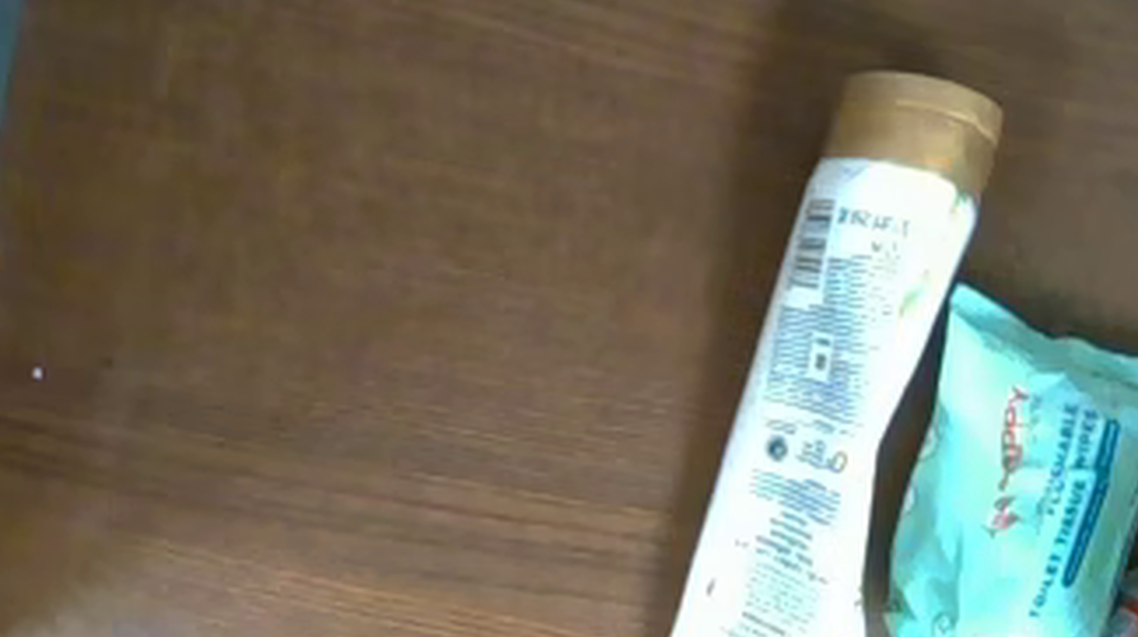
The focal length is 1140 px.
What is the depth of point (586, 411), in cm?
35.6
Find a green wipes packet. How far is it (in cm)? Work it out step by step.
Location: (1062, 411)
Edges: (904, 498), (1119, 574)
Size in the image = √((1119 - 904)² + (574 - 498)²) = 228 px
True size ≈ 6.3 cm
Depth = focal length · true size / size in the image = 1140 · 6.3 / 228 = 31.5 cm
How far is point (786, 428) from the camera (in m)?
0.322
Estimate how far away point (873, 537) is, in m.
0.356
